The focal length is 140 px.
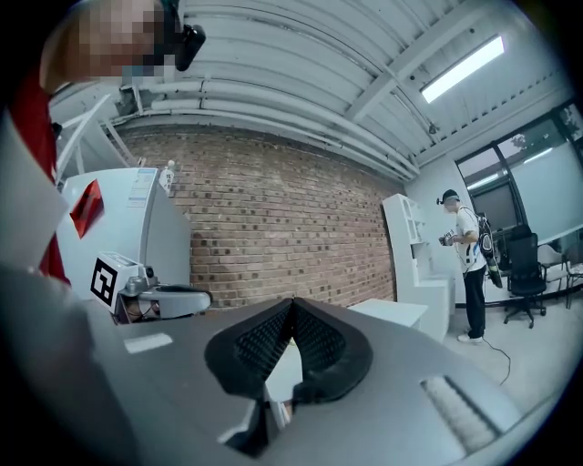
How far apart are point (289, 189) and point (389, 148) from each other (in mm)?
1485

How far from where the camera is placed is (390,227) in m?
1.524

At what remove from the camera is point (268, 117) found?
105.9 cm

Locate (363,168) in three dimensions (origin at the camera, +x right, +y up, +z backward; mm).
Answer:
(1018, 906, -1758)

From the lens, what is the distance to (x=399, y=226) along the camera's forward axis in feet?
4.637

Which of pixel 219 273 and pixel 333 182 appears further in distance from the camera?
pixel 333 182

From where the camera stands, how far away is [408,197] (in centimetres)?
214.3

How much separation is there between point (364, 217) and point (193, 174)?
1.749 m

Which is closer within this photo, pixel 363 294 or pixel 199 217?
pixel 199 217

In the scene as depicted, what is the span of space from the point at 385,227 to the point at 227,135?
2.129 meters

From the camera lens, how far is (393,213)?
1.488 m

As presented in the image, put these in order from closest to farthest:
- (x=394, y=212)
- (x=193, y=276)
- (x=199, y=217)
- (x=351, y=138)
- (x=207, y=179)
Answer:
(x=193, y=276) → (x=199, y=217) → (x=207, y=179) → (x=351, y=138) → (x=394, y=212)

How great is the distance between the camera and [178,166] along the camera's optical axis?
85.3 cm

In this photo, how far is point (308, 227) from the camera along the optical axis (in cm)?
116.3

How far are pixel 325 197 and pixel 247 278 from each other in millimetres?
1011

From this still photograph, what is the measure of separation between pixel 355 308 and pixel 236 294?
1.012 metres

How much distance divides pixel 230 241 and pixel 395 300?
2.030 metres

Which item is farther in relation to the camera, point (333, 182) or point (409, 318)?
point (333, 182)

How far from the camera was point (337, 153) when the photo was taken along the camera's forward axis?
1.608m

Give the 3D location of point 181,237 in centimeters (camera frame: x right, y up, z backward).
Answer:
(-56.8, -2.9, -59.2)

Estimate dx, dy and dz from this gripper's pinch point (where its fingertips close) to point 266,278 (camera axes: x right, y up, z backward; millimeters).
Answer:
(-178, -279, -828)

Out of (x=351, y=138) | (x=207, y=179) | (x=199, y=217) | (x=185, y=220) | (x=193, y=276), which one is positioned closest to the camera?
(x=185, y=220)

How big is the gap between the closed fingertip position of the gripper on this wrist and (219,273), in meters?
0.890

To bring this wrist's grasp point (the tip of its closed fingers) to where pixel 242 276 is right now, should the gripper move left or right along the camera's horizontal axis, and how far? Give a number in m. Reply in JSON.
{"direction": "left", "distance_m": 0.331}

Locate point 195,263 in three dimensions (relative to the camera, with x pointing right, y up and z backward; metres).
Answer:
(-0.635, -0.211, -0.777)

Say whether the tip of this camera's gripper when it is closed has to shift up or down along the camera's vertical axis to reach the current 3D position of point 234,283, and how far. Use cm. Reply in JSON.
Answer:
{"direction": "down", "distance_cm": 29.6}

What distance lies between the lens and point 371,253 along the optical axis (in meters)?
1.405
